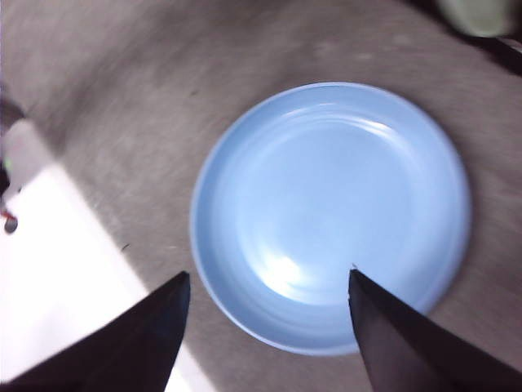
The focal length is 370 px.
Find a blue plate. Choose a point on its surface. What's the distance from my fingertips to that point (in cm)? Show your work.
Where the fingertips would meet: pixel (270, 283), depth ~ 12.3 cm
Blue plate: pixel (334, 177), depth ~ 28.5 cm
Forward = object depth - fingertip depth = 28.5 - 12.3 = 16.2 cm
Right of the fingertips ~ 5.1 cm
Down from the fingertips ~ -4.3 cm
Straight-line distance = sqrt(forward**2 + right**2 + down**2) = sqrt(16.2**2 + 5.1**2 + (-4.3)**2) = 17.5 cm
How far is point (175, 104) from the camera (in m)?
0.361
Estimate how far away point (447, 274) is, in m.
0.230
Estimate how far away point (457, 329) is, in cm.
24.5
